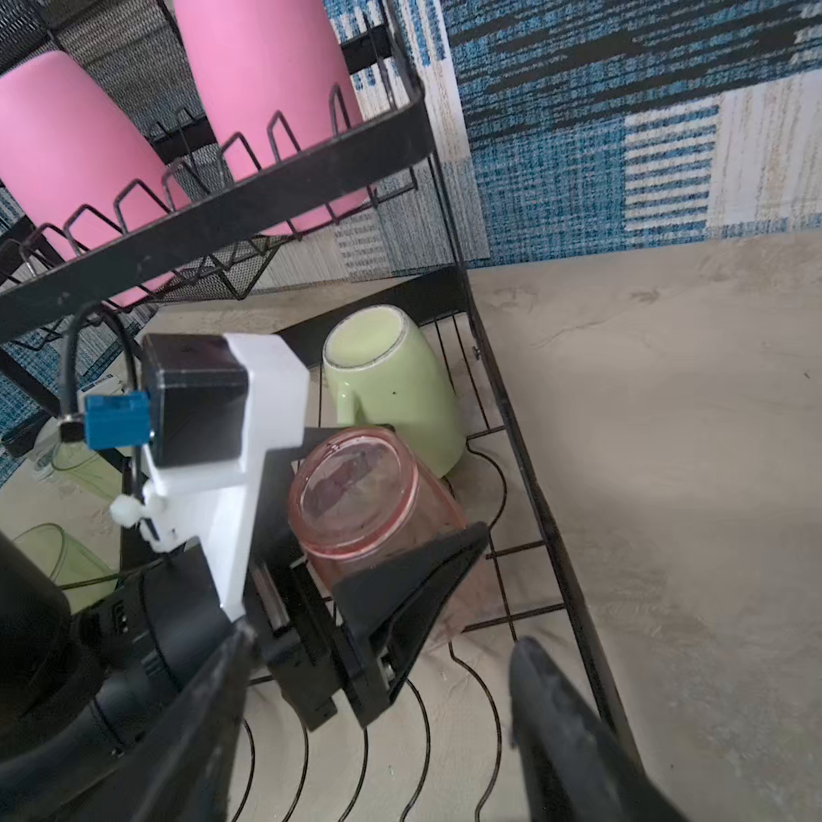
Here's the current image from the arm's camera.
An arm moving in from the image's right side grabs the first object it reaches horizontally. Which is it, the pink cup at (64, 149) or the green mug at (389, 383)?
The green mug.
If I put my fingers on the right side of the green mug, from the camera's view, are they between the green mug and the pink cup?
No.
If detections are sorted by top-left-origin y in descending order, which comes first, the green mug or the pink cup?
The green mug.
